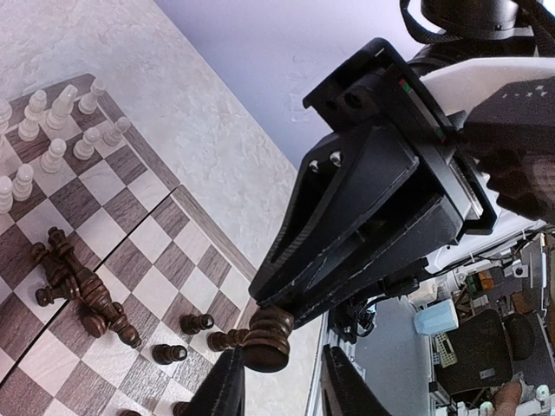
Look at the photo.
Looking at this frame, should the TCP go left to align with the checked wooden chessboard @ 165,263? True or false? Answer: true
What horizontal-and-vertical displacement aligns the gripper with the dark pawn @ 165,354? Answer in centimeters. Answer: 7.6 centimetres left and 7.9 centimetres down should do it.
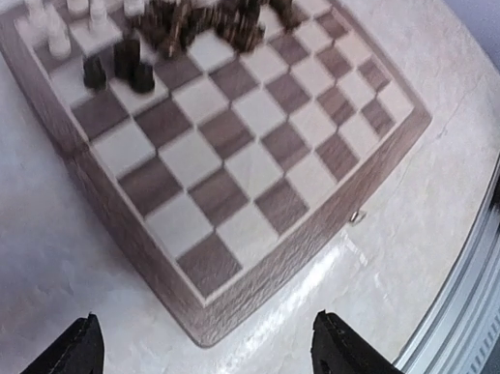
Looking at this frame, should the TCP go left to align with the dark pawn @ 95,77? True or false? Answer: true
